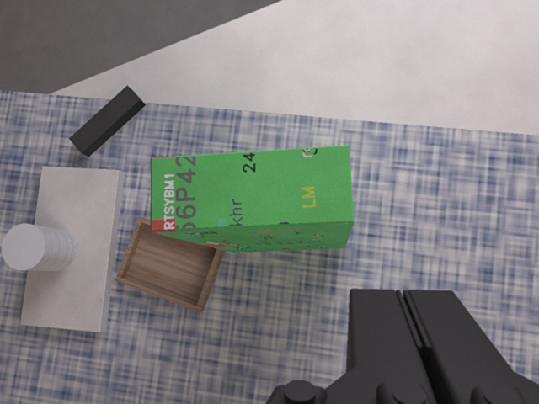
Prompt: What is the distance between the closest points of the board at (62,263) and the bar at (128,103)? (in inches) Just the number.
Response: 0.5

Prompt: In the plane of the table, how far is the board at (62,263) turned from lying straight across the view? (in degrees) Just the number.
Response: 86

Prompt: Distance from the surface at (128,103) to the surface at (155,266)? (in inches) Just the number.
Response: 5.6

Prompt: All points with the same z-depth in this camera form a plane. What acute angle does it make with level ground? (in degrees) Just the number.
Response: 11

